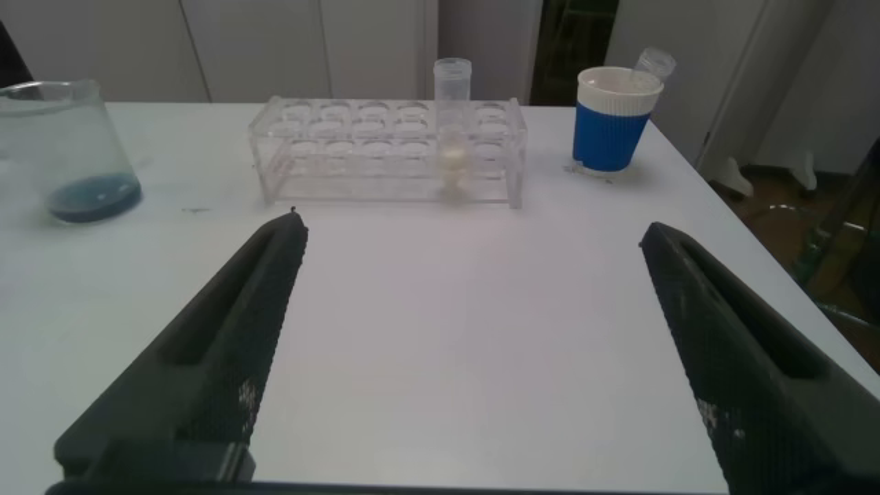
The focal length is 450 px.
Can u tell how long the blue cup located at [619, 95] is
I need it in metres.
0.104
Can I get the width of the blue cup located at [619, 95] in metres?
0.063
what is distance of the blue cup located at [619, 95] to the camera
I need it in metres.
0.395
